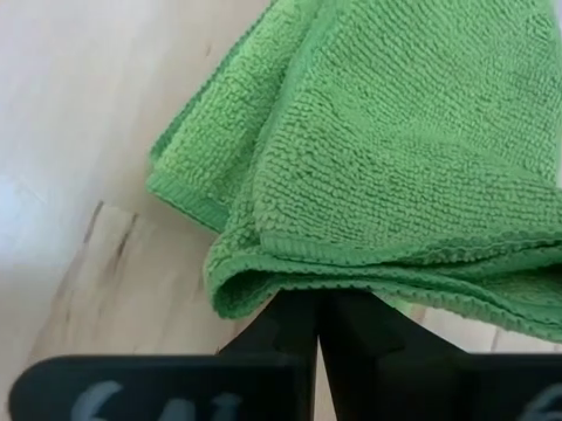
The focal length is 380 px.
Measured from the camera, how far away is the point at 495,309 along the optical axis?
101 millimetres

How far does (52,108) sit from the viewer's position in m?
0.10

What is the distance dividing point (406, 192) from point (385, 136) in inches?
0.77

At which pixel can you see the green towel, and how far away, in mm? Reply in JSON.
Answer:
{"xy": [293, 282], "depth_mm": 90}

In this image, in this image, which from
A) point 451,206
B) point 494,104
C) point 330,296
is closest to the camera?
point 330,296

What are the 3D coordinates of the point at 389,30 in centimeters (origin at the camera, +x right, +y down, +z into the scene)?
(3.6, -5.9, 12.5)

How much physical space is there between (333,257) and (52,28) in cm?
10.0

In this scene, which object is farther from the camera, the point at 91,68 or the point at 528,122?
the point at 528,122

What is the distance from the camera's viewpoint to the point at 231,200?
4.21 inches

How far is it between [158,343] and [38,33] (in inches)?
3.72

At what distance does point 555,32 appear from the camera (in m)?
0.15

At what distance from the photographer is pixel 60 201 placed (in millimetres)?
104

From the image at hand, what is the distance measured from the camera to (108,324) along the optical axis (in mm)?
108

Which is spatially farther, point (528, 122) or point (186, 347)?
point (528, 122)

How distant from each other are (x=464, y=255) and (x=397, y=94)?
0.06 metres

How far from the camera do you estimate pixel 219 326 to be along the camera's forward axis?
12.0cm

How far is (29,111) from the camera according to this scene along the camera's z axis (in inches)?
4.02

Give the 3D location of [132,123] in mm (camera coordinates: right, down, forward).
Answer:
(-44, -26, 113)
